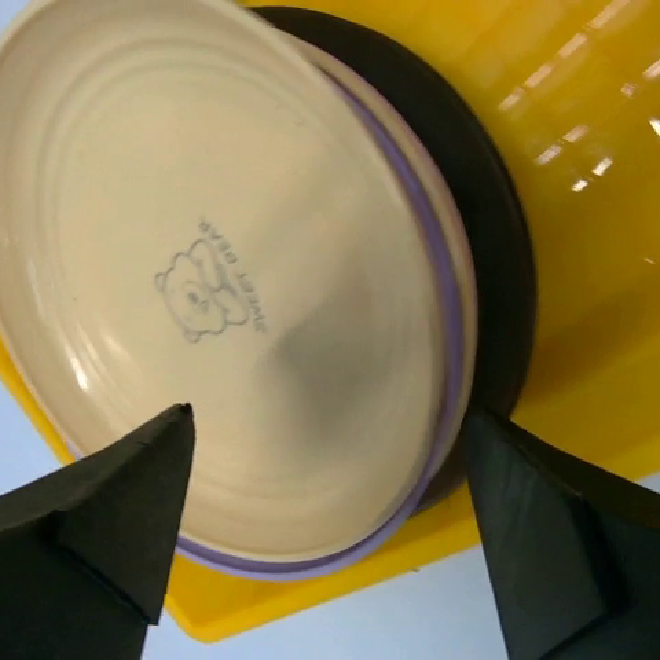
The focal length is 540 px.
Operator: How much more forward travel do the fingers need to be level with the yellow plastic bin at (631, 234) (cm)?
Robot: around 7.6 centimeters
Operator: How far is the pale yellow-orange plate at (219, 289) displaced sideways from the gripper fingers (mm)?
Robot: 40 millimeters to the left
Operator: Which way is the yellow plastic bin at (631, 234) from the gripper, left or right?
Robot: right
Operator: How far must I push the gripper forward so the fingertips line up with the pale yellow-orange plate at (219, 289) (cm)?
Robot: around 6.0 centimeters
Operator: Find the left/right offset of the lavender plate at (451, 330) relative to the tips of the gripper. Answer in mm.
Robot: 35 millimeters to the right
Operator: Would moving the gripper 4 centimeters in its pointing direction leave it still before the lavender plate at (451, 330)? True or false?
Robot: false
